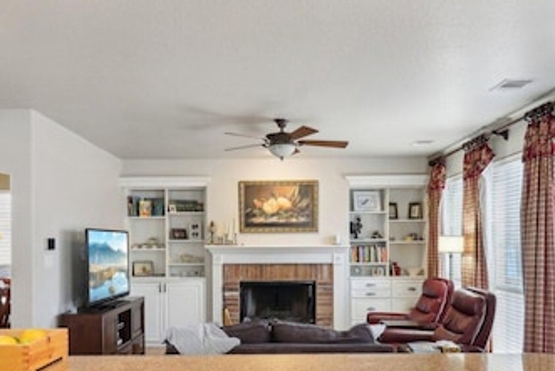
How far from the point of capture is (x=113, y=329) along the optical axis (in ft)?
17.2

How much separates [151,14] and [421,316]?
4.40 m

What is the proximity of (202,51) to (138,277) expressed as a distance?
4.62m

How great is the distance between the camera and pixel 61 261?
526 cm

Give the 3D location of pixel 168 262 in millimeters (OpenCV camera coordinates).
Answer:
(-1531, 1094, 7409)

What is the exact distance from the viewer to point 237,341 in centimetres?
313

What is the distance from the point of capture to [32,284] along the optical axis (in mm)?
4597

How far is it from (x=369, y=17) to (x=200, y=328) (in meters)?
2.03

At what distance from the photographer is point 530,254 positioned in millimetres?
4326

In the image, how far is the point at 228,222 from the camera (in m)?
7.34

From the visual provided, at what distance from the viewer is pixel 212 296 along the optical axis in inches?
279

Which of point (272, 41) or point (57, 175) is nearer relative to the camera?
point (272, 41)

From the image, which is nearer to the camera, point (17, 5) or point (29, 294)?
point (17, 5)

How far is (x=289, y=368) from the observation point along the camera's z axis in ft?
4.79

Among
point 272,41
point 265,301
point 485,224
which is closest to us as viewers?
point 272,41

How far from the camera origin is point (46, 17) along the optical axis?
9.49ft

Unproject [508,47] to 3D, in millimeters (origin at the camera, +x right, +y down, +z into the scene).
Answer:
(1402, -816, 3434)

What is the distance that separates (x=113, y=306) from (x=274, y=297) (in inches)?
90.7

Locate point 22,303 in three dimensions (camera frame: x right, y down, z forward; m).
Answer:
(-2.24, 1.03, 4.56)

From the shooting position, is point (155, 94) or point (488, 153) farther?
point (488, 153)

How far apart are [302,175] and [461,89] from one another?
10.9ft

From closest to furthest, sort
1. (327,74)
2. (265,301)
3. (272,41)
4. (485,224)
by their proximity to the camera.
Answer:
(272,41), (327,74), (485,224), (265,301)

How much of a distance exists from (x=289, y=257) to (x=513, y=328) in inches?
116
